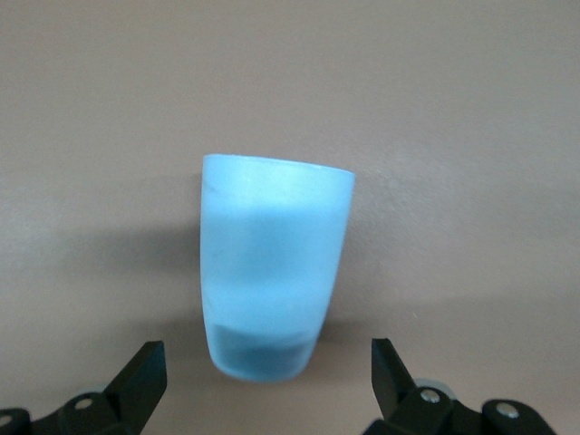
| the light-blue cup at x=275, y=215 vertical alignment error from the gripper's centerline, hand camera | Up by 63 millimeters |
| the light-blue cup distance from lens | 148 millimeters |
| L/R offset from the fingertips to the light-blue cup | Right by 3 millimeters |
